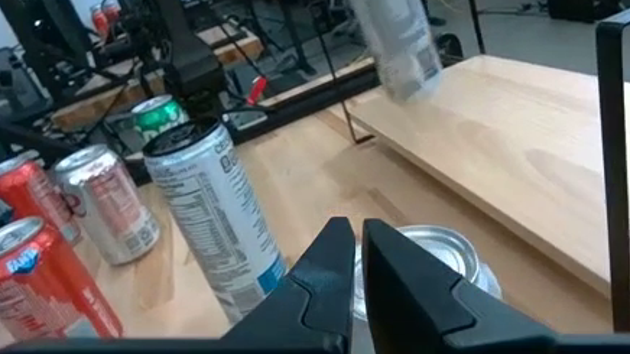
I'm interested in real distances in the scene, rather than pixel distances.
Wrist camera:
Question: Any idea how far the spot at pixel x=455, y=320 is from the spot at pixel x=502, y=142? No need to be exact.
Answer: The distance from the spot at pixel x=455, y=320 to the spot at pixel x=502, y=142 is 356 millimetres.

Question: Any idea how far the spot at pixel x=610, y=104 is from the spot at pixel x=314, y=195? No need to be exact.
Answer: The distance from the spot at pixel x=610, y=104 to the spot at pixel x=314, y=195 is 312 millimetres.

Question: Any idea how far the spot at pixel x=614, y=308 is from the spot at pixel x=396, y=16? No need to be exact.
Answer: The distance from the spot at pixel x=614, y=308 to the spot at pixel x=396, y=16 is 277 millimetres.

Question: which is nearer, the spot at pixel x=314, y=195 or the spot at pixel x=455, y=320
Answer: Between the spot at pixel x=314, y=195 and the spot at pixel x=455, y=320, the lens is nearest to the spot at pixel x=455, y=320.

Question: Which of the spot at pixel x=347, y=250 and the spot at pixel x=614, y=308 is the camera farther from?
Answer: From the camera's viewpoint, the farther of the spot at pixel x=347, y=250 and the spot at pixel x=614, y=308 is the spot at pixel x=614, y=308.

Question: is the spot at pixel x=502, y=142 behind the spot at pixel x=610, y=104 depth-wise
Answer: Yes.

